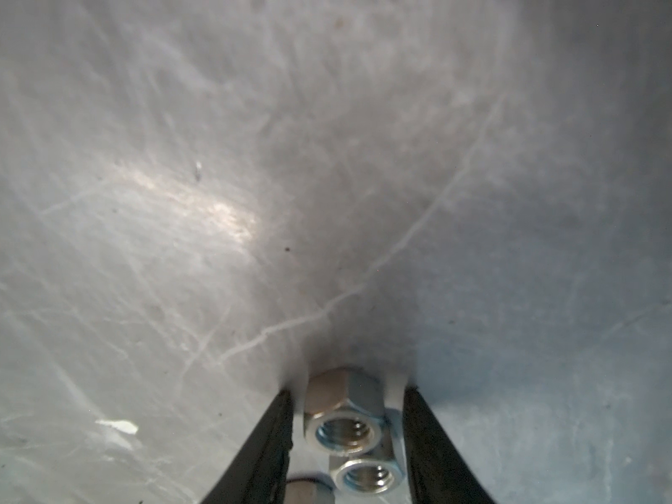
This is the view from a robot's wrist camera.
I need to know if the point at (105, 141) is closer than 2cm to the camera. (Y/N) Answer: N
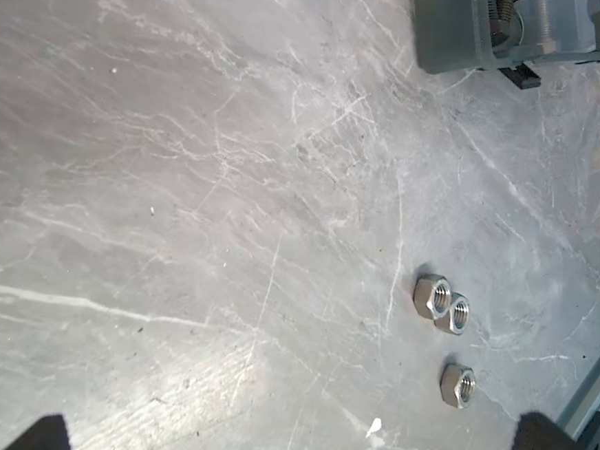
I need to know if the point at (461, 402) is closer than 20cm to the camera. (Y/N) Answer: N
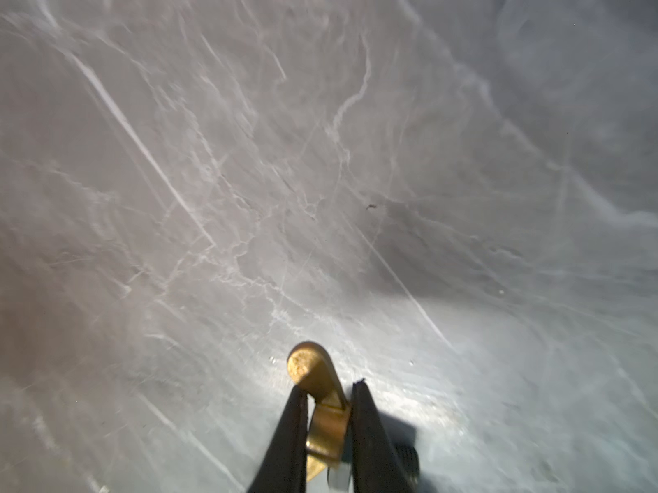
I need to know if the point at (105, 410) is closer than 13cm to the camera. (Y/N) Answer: N
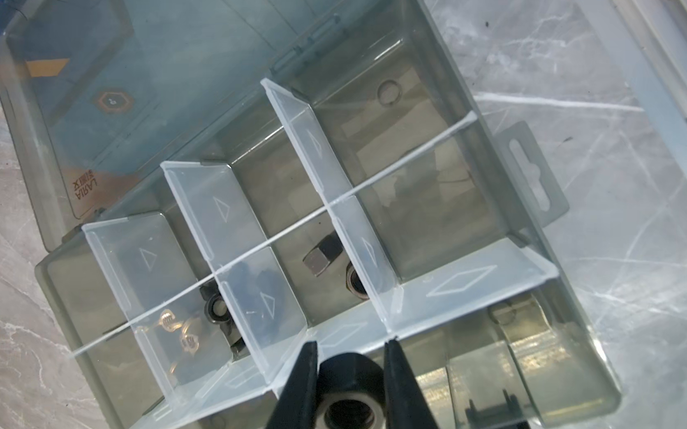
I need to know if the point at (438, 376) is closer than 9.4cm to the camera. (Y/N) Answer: N
